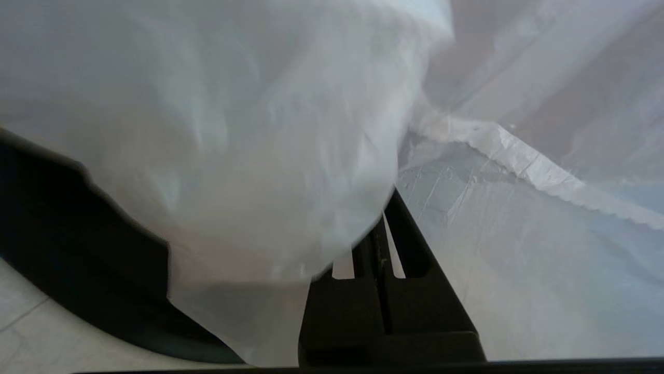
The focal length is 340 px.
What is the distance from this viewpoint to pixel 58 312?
306 mm

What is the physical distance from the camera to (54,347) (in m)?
0.31

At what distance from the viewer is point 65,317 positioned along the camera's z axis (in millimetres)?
311

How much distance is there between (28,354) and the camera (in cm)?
30.0

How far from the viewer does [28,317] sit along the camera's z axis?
293 mm

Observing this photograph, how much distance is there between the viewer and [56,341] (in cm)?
31.1

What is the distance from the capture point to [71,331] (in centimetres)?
31.7

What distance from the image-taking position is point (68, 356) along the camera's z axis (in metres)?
0.32

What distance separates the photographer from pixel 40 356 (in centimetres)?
30.6
